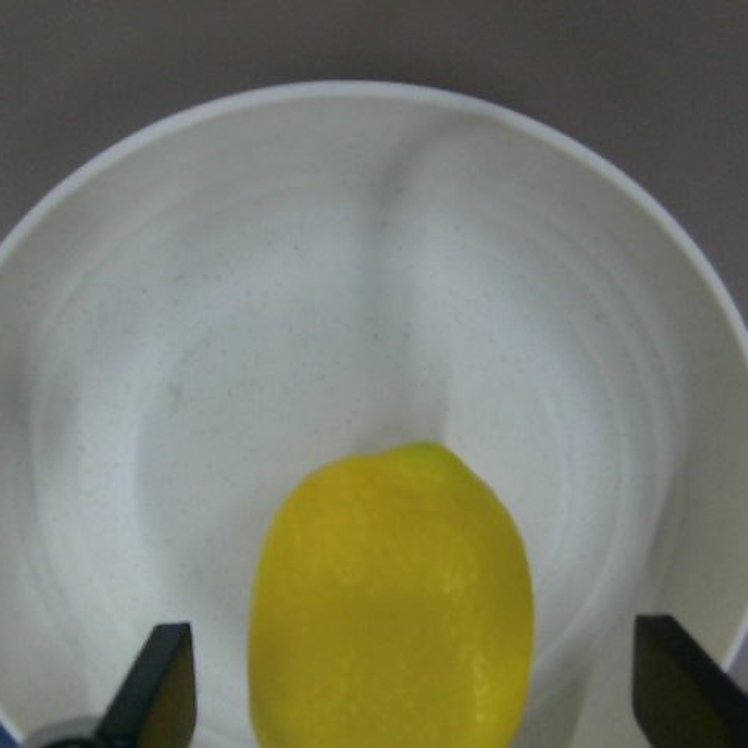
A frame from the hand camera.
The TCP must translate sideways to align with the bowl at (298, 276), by 26 mm left.
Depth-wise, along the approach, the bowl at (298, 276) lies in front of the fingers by 27 mm.
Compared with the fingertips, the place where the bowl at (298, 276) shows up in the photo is higher.
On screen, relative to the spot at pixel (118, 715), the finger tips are higher.
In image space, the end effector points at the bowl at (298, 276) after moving up.
